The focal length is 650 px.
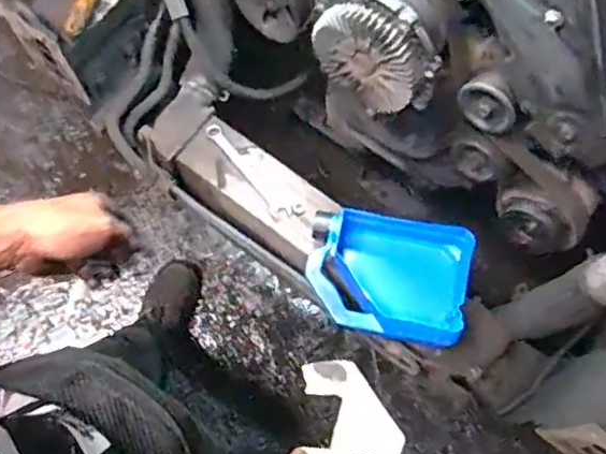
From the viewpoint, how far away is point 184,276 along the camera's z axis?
147.0 cm

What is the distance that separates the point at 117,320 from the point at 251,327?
307mm

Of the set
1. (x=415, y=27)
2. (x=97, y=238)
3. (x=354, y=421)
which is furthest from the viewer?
(x=415, y=27)

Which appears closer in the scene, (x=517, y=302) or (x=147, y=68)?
(x=517, y=302)

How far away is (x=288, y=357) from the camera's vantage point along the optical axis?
1443 mm

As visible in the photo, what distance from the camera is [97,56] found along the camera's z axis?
3.493ft

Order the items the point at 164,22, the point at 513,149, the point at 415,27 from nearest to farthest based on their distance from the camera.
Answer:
the point at 415,27
the point at 513,149
the point at 164,22

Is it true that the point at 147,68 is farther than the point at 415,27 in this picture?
Yes

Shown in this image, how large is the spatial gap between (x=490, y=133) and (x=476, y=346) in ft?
0.981

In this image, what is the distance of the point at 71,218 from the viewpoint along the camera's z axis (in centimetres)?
52.7

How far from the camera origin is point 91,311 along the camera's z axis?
1.447 metres

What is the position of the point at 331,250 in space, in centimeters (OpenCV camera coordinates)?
(3.9, 3.4, 90.0)

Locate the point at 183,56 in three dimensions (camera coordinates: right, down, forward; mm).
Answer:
(-195, -273, 1071)

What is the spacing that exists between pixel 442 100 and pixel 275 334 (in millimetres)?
750

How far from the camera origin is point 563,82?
716 mm

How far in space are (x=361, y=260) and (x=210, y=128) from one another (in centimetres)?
31.3

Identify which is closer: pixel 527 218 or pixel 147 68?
pixel 527 218

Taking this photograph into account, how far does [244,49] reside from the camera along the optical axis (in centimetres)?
104.8

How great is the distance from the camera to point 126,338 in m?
1.451

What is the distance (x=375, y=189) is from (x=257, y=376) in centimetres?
51.7

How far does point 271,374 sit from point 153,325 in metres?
0.292

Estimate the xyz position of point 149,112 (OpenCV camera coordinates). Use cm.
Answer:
(-25.6, -18.9, 109.3)

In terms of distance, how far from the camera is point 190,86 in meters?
1.069
